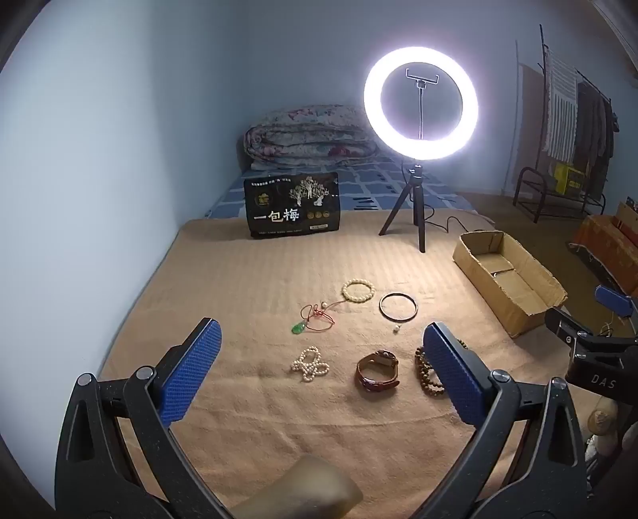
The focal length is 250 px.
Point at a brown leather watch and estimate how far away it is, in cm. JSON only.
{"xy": [377, 370], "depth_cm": 31.0}
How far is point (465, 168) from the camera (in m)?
1.705
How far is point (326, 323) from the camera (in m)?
0.388
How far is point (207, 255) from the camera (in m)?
0.558
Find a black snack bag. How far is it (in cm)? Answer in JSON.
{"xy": [293, 205], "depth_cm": 59.3}
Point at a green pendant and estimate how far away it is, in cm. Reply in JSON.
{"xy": [314, 317], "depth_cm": 40.1}
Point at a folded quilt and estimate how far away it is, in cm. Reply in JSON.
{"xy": [311, 135], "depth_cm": 114.2}
